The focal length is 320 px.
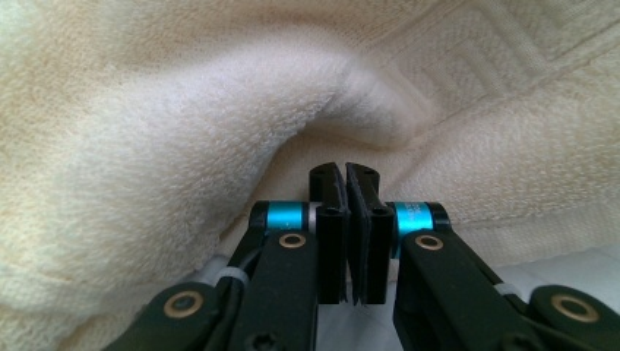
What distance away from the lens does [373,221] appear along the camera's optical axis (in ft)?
0.262

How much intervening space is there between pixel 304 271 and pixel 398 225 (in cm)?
3.1

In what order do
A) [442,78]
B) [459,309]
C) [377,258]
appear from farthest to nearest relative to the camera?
[442,78]
[377,258]
[459,309]

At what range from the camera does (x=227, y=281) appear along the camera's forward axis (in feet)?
0.213

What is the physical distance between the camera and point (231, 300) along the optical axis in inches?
2.40

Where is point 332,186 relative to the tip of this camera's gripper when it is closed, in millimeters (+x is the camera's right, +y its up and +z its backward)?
(-3, 4, 18)

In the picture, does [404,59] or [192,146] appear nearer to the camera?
[192,146]

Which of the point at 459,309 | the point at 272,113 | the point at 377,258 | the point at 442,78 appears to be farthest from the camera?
the point at 442,78

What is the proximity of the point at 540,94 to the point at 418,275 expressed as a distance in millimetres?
112

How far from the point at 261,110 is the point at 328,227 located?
0.062 m

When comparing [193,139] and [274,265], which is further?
[193,139]

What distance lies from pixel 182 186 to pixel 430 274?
0.073 metres

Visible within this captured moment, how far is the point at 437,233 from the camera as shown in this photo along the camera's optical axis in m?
0.077

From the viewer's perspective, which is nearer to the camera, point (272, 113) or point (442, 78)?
point (272, 113)

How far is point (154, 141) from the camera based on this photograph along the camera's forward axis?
96 millimetres

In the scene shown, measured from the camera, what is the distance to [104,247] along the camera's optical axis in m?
0.090

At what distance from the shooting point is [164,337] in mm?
50

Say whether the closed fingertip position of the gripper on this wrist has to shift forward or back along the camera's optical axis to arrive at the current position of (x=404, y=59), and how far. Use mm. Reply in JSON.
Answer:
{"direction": "forward", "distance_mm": 42}

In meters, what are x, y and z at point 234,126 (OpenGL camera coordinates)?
(-0.026, 0.017, -0.108)

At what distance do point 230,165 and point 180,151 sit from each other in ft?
0.052

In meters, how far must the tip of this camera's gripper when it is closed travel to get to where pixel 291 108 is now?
0.040

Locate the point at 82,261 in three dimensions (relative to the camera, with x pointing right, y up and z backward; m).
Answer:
(-0.064, -0.024, -0.088)

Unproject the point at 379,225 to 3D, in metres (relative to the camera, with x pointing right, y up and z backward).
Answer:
(0.017, -0.013, -0.080)

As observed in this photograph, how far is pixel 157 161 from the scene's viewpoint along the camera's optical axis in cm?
9.3

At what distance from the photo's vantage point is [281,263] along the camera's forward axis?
0.066 m

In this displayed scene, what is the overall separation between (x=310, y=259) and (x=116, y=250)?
0.061m

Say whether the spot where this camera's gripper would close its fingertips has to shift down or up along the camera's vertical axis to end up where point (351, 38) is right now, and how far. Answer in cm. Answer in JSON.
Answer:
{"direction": "up", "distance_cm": 7.3}
